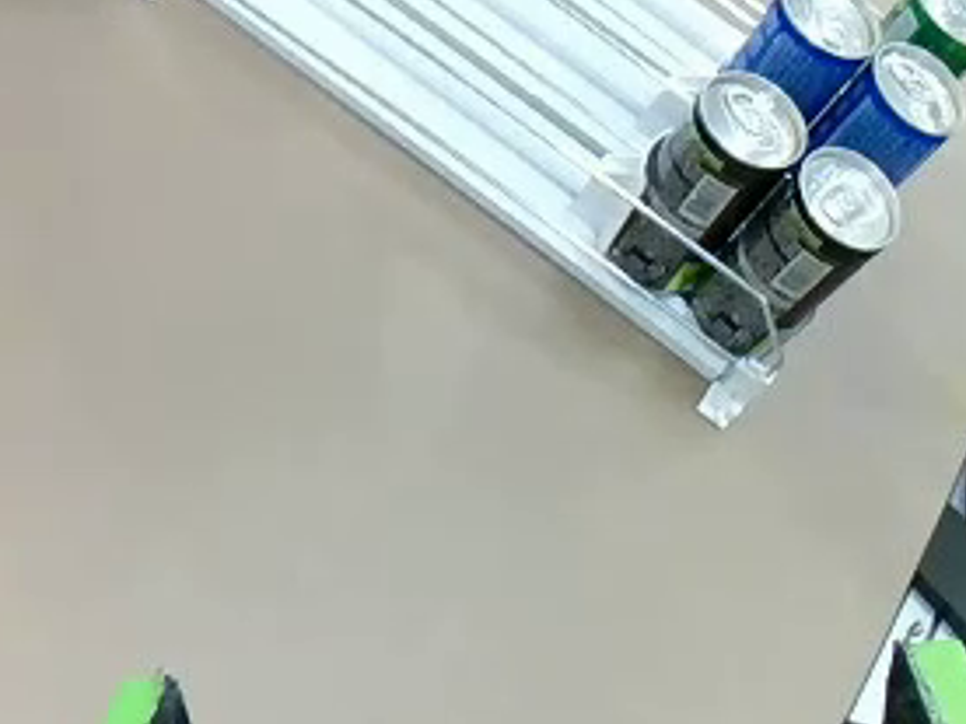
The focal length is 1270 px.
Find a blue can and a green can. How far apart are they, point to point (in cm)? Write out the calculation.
Blue can: pixel (813, 36), depth ≈ 54.5 cm
Green can: pixel (946, 12), depth ≈ 58.4 cm
Gap in the image plane ≈ 8.7 cm
Depth gap = 58.4 − 54.5 = 3.9 cm
Total distance = √(gap in the image plane² + depth gap²) = √(8.7² + 3.9²) = 9.5 cm
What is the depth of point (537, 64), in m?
0.67
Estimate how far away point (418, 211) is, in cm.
61.0
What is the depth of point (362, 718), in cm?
49.8
